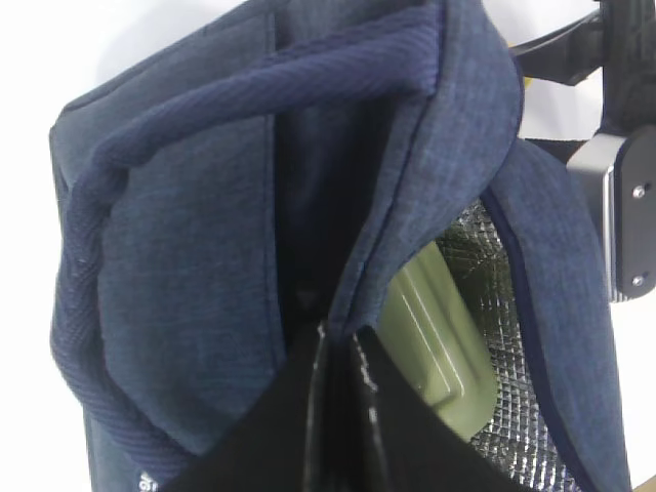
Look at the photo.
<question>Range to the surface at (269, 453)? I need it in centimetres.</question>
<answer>The depth is 7.4 centimetres.</answer>
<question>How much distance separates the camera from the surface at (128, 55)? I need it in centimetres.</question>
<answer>21.6 centimetres or so.</answer>
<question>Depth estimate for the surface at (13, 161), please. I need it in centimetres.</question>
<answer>Depth: 18.9 centimetres.</answer>
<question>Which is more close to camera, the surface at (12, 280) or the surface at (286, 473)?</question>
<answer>The surface at (286, 473) sits closer.</answer>
